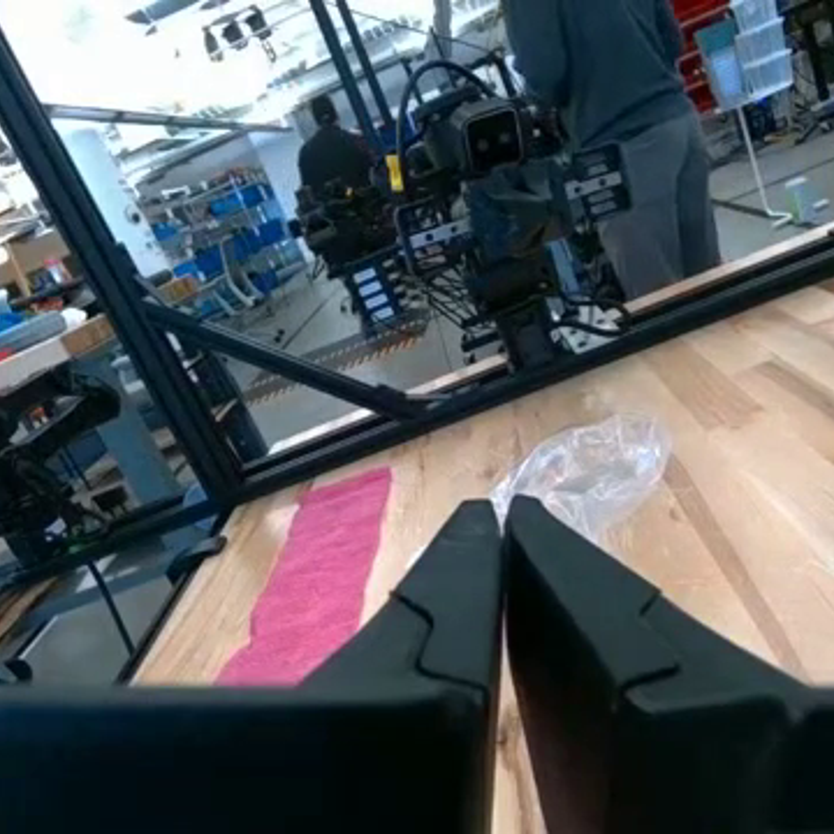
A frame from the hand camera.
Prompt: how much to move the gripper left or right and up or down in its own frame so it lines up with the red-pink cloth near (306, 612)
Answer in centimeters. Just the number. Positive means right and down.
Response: -9.3, 23.9

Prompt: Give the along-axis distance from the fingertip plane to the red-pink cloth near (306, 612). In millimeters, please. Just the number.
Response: 318

